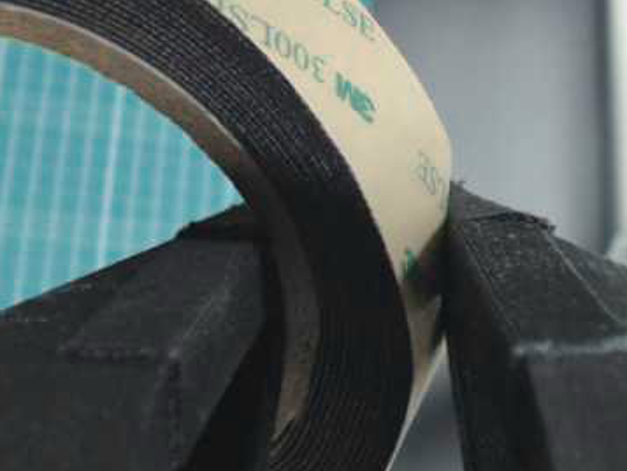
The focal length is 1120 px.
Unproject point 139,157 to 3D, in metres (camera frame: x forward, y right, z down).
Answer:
(0.472, -0.073, -0.033)

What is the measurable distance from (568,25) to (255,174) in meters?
0.441

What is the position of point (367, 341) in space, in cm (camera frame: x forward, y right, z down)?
(14.0, 0.7, 1.3)

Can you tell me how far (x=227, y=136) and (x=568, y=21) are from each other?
444 mm

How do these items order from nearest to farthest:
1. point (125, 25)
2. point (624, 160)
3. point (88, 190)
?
point (125, 25) < point (88, 190) < point (624, 160)

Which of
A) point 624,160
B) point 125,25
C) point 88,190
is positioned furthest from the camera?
point 624,160

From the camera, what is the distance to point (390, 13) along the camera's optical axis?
0.517 m

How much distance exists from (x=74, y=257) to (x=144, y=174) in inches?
1.75

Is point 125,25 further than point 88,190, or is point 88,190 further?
point 88,190

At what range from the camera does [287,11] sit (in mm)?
125

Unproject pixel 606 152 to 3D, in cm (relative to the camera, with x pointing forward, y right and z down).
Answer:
(52.8, 14.1, -4.0)

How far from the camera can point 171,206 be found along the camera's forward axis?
47.0cm

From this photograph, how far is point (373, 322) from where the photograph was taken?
138 millimetres

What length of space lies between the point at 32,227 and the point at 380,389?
33.6cm

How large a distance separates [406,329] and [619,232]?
0.409 m

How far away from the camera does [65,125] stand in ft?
1.535

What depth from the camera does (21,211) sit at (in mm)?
456

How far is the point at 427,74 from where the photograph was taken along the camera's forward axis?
1.685ft

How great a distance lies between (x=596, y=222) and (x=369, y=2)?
0.486ft

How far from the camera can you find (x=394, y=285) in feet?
0.437

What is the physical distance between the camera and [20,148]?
1.514ft

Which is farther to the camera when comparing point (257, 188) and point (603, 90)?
point (603, 90)
